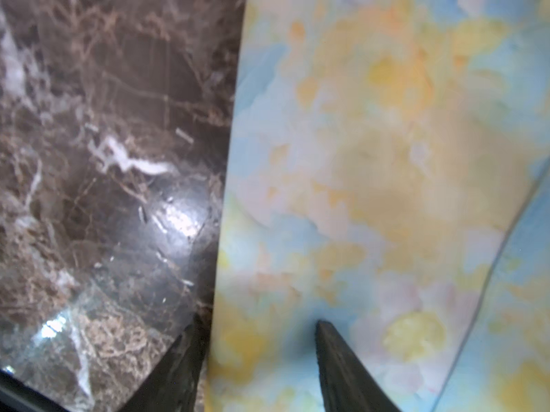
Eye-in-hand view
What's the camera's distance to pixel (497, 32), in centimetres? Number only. 8.0
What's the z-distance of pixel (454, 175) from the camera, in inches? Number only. 3.4
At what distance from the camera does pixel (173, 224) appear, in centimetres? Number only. 8.8
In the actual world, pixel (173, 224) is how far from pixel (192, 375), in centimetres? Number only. 5.3
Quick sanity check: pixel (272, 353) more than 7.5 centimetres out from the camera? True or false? true
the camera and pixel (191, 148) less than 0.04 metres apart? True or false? false
